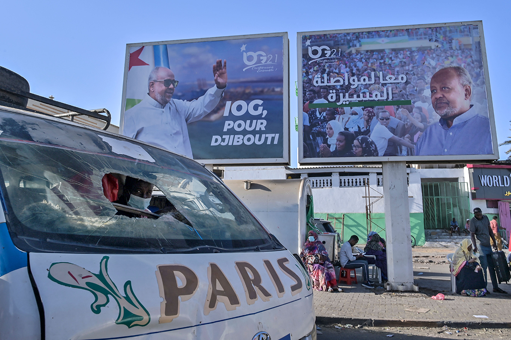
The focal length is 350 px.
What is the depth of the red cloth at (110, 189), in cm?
205.9
